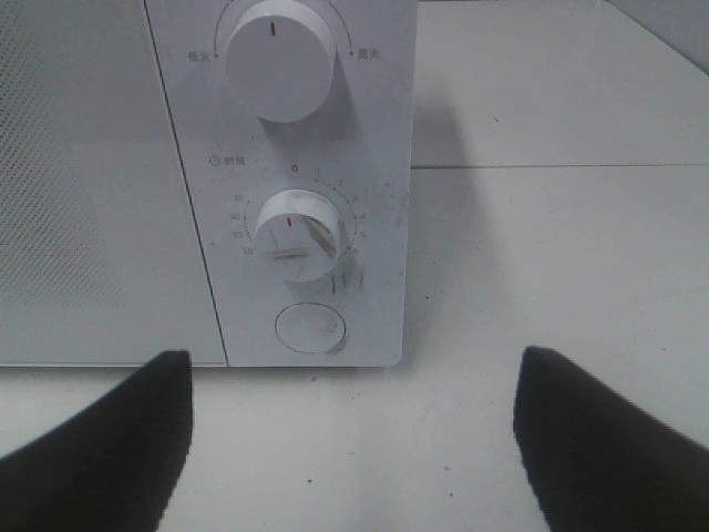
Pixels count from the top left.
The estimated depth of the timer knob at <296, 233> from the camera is 8.8 in.
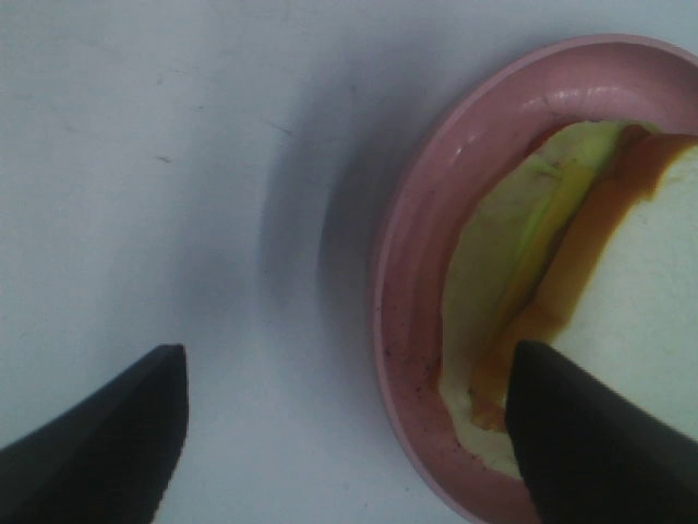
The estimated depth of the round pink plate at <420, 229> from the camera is 8.5 in.
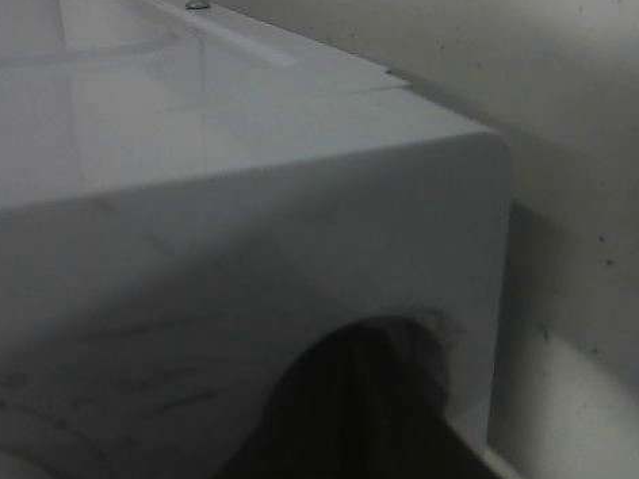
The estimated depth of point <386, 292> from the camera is 4.1 in.
